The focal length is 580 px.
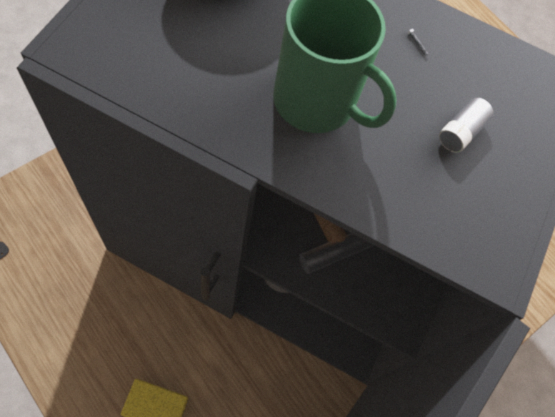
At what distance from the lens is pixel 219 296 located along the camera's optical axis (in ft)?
2.865

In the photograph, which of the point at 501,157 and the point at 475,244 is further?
the point at 501,157

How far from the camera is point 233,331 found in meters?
0.963

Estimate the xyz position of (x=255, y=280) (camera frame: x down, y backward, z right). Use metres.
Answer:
(0.123, -0.990, -0.038)

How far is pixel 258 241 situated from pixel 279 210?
5.2cm

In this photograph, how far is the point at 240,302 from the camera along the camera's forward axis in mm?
972

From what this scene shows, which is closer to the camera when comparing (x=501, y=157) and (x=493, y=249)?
(x=493, y=249)

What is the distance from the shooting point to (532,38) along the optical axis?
253.4cm

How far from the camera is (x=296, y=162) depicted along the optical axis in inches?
20.46

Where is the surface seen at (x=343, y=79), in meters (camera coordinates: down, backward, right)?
(-0.102, -0.460, 0.052)

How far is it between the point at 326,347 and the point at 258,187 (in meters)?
0.328

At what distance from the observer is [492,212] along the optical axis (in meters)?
0.521

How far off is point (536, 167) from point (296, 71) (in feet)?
0.820

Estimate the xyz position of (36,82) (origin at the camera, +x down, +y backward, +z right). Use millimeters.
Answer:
(-116, -535, -222)

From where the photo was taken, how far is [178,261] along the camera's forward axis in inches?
32.32

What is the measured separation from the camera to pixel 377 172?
525 mm

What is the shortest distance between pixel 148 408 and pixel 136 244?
24.8cm

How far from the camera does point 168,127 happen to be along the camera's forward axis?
52.0 cm

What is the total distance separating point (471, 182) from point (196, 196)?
0.262 m

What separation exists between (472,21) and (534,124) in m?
0.130
